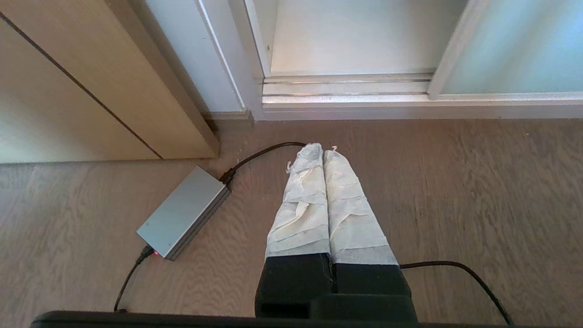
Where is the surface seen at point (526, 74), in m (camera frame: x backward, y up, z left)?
(-0.674, 0.212, -0.532)

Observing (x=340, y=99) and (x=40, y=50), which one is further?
(x=340, y=99)

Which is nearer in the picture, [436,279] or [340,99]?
[436,279]

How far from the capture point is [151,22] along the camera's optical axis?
52.7cm

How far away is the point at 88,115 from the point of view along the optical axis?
0.602 meters

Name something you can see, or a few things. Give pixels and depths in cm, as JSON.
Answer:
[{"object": "grey power adapter", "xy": [182, 211], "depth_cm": 69.0}]

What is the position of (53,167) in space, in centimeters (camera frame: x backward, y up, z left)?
(-84.0, 0.1, 68.1)

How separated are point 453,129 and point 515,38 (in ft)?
0.853

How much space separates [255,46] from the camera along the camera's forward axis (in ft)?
2.403

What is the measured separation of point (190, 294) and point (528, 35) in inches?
34.78

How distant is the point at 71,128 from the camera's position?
654mm

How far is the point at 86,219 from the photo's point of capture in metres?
0.767

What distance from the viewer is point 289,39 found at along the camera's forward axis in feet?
2.904

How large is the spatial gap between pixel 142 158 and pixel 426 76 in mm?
789

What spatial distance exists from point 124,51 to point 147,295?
1.724 ft

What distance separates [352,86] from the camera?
798mm

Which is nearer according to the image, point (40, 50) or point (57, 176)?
point (40, 50)

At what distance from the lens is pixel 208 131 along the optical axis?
0.722 metres
